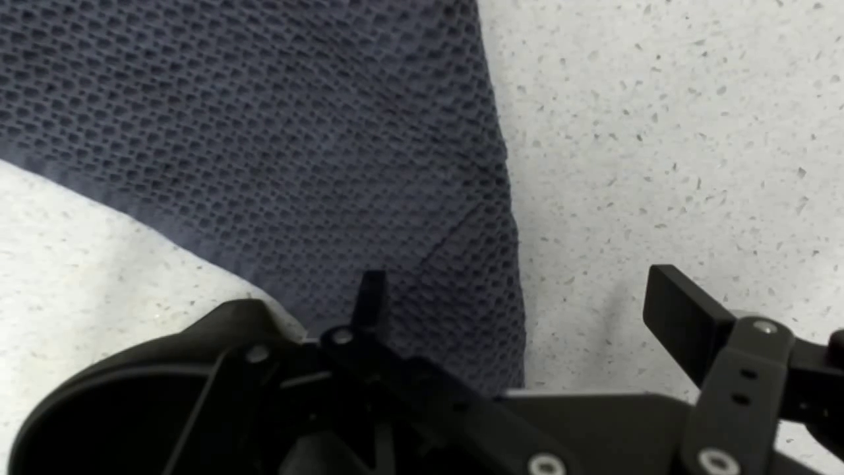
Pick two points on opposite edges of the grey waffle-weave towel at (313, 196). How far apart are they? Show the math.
True size ≈ 14.9 cm
Edge pixels: (88, 196), (509, 196)
Size in the image = 509 - 88 = 421 px
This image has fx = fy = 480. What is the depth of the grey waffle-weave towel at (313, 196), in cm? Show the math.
Depth = focal length * true size / size in the image = 480 * 14.9 / 421 = 17.0 cm
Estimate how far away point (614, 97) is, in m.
0.164
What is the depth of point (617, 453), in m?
0.078
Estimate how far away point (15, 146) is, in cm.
16.4
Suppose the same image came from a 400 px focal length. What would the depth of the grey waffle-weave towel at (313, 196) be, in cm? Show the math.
Depth = focal length * true size / size in the image = 400 * 14.9 / 421 = 14.2 cm
